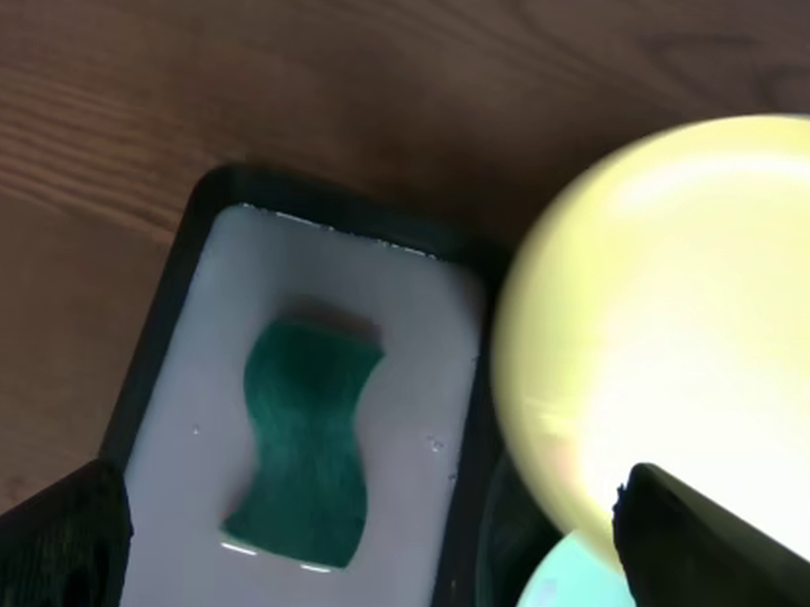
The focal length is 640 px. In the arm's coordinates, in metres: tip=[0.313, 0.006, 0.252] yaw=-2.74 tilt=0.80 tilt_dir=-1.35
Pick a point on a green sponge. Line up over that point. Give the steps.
Green sponge: pixel (298, 520)
Spot straight below the gripper: (288, 485)
Gap right in the image ≈ 0.005 m
Gap up in the image ≈ -0.015 m
Image right, in the arm's axes = (cos(yaw), sin(yaw)) = (cos(-2.74), sin(-2.74)) = (-0.920, -0.391)
Image up, in the arm's axes = (-sin(yaw), cos(yaw)) = (0.391, -0.920)
Move = gap right × image right + gap up × image up = 0.005 × (-0.920, -0.391) + (-0.015) × (0.391, -0.920) = (-0.010, 0.012) m
Target = tip + move = (0.313, 0.006) + (-0.010, 0.012) = (0.303, 0.018) m
Distance to move = √((-0.010)² + 0.012²) = 0.016 m
Lined up before moving (within 0.02 m)? 0.016 < 0.02, so yes
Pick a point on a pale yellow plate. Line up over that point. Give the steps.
Pale yellow plate: pixel (744, 337)
Spot straight below the gripper: (288, 485)
Gap right in the image ≈ 0.165 m
Gap up in the image ≈ 0.055 m
Image right, in the arm's axes = (cos(yaw), sin(yaw)) = (cos(-2.74), sin(-2.74)) = (-0.920, -0.391)
Image up, in the arm's axes = (-sin(yaw), cos(yaw)) = (0.391, -0.920)
Move = gap right × image right + gap up × image up = 0.165 × (-0.920, -0.391) + 0.055 × (0.391, -0.920) = (-0.130, -0.115) m
Target = tip + move = (0.313, 0.006) + (-0.130, -0.115) = (0.183, -0.109) m
Distance to move = √((-0.130)² + (-0.115)²) = 0.174 m
Lined up before moving (within 0.02 m)? 0.174 ≥ 0.02, so no
